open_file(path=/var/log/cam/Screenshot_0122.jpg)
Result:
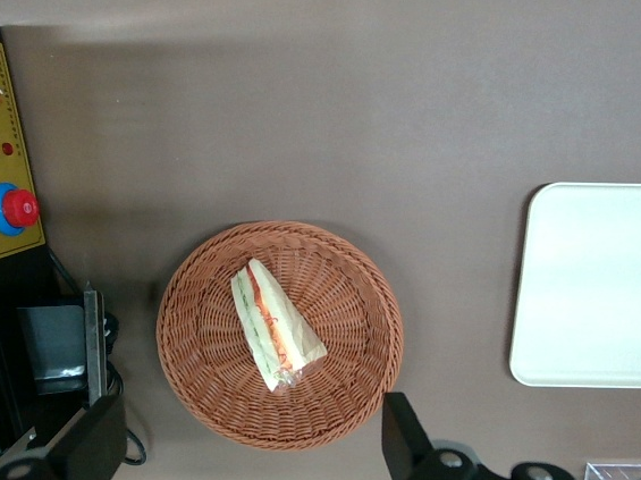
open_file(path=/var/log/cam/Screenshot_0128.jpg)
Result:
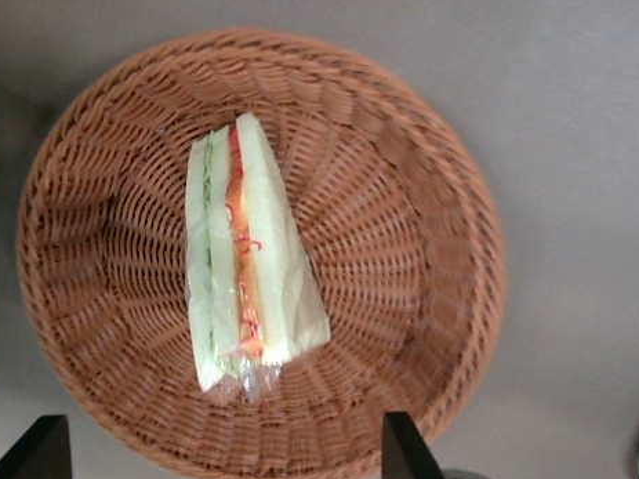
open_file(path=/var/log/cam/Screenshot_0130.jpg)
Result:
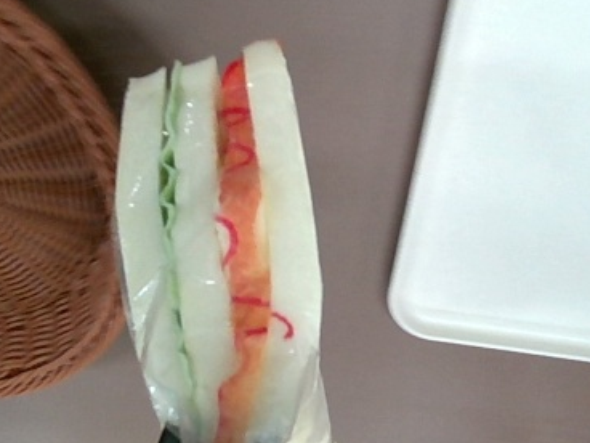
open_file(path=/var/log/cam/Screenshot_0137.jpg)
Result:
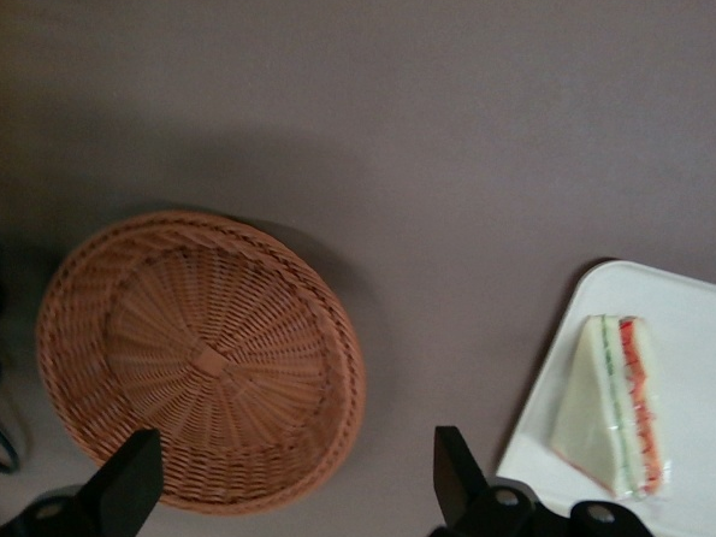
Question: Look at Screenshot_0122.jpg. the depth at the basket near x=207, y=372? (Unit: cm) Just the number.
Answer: 56.5

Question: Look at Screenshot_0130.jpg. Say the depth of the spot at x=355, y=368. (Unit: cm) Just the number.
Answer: 45.7

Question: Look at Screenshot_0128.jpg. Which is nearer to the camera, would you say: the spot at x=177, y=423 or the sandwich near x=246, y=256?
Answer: sandwich near x=246, y=256

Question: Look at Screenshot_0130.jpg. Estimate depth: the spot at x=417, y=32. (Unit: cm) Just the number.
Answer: 34.4

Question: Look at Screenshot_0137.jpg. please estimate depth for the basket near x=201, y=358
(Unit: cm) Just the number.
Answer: 43.9

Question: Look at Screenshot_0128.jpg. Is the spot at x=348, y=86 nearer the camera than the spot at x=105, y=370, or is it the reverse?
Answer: spot at x=348, y=86

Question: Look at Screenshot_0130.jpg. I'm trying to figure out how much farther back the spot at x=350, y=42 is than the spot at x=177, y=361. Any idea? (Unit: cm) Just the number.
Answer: 21.7

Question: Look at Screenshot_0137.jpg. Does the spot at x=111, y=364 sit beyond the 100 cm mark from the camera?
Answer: no

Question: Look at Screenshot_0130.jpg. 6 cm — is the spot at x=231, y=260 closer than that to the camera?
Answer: no

